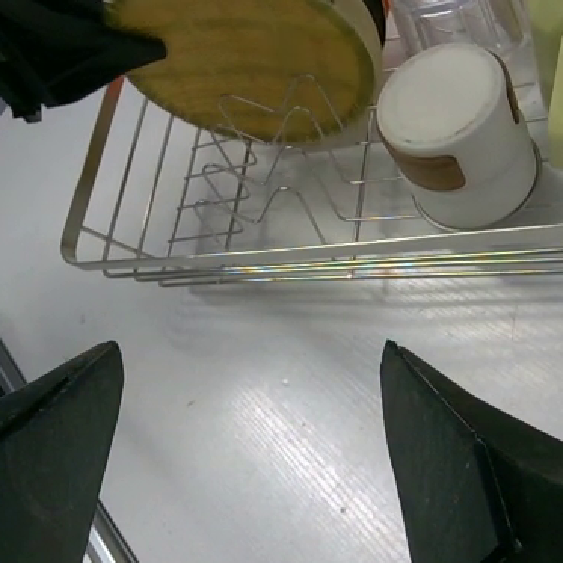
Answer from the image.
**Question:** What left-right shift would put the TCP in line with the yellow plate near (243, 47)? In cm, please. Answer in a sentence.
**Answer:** Measured sideways from the fingers, the position of the yellow plate near (243, 47) is 1.4 centimetres left.

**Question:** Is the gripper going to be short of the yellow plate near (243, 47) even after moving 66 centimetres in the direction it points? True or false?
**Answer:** False.

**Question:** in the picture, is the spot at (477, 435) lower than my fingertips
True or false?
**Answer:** True.

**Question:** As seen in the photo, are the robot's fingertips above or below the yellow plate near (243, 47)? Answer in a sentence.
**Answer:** In the photo, the robot's fingertips are below the yellow plate near (243, 47).

